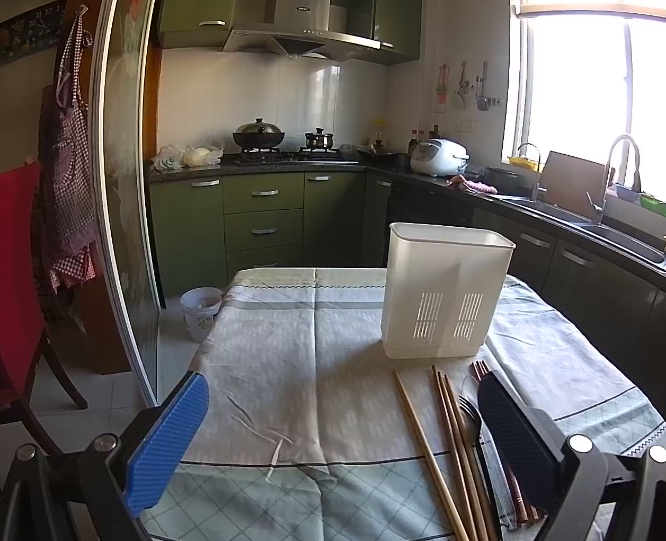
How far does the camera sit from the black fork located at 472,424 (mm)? 285 millimeters.
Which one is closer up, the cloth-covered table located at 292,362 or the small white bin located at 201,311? The cloth-covered table.
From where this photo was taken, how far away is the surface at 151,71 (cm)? 150.2 centimeters.
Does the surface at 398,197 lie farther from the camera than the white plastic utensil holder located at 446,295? Yes.
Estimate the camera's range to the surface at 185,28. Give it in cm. 129.9 centimeters.
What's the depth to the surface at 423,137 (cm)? 206.8 centimeters.
